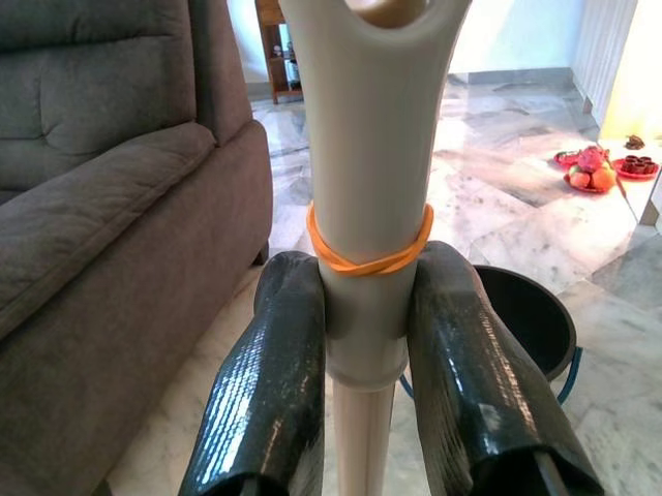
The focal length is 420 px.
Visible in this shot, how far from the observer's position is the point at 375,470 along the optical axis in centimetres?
16.1

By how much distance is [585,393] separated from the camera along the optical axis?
892mm

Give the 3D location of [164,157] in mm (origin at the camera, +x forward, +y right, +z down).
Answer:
(843, -336, -179)

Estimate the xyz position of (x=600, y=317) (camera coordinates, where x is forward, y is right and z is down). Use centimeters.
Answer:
(104.9, 66.6, 17.7)

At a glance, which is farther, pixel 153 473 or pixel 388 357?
pixel 153 473

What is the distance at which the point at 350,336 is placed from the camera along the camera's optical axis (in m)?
0.093

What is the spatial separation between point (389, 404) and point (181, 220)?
82.4 cm

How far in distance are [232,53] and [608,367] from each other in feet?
3.729

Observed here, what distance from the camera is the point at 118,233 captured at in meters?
0.762

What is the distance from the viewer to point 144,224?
80.5cm

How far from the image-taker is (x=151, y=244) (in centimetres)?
81.7

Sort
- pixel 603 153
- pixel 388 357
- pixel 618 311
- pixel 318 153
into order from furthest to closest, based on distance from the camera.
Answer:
pixel 603 153, pixel 618 311, pixel 388 357, pixel 318 153

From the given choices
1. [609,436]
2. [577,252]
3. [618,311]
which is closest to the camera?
[609,436]

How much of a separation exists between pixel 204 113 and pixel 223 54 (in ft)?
0.497

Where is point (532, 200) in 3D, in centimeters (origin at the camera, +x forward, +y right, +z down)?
(152.0, 71.7, -16.6)

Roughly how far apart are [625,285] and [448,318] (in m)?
1.313

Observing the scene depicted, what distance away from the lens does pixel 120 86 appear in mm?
865

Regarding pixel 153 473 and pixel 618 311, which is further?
pixel 618 311

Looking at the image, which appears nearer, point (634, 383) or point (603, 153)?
point (634, 383)

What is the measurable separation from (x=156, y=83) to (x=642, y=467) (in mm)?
1193

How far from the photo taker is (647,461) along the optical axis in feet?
2.538

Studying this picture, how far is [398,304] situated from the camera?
83mm

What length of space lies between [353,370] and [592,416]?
96.3 centimetres
